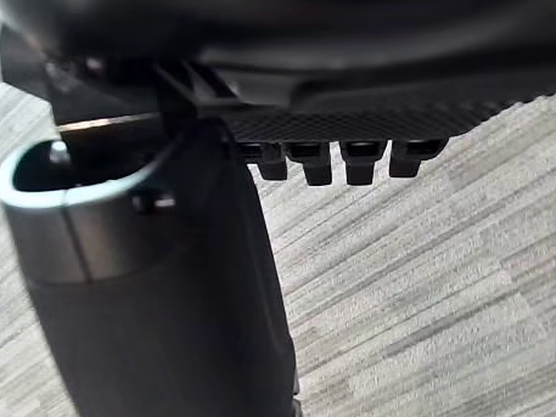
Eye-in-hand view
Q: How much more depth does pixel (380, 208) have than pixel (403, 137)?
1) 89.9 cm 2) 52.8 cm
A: 2)
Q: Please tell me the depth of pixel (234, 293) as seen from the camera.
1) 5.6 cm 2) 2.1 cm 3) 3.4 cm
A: 1)
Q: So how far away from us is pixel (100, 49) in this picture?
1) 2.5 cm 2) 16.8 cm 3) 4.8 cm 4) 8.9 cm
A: 3)
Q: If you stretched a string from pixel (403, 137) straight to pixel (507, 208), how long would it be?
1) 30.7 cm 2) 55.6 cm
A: 2)
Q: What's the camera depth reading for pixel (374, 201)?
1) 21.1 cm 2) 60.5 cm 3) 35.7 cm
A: 2)
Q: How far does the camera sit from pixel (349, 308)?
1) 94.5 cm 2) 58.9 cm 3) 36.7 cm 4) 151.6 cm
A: 2)
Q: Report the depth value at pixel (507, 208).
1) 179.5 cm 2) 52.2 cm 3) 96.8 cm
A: 2)
